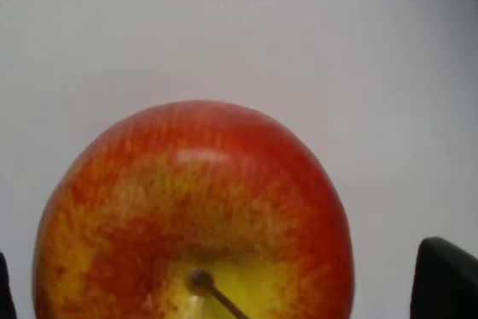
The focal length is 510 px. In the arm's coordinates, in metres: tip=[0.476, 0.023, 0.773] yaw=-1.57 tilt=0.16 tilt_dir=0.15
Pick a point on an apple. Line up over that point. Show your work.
Apple: at (192, 203)
Going straight down, the gripper lands at: (222, 253)
Gap right in the image ≈ -0.007 m
Gap up in the image ≈ 0.016 m
Image right, in the arm's axes = (cos(yaw), sin(yaw)) = (cos(-1.57), sin(-1.57)) = (0.001, -1.000)
Image up, in the arm's axes = (-sin(yaw), cos(yaw)) = (1.000, 0.001)
Move = gap right × image right + gap up × image up = -0.007 × (0.001, -1.000) + 0.016 × (1.000, 0.001) = (0.016, 0.007) m
New position = tip + move = (0.476, 0.023) + (0.016, 0.007) = (0.492, 0.030) m
Distance to move = √(0.016² + 0.007²) = 0.017 m
Already lined up (within 0.02 m)? 0.017 < 0.02, so yes
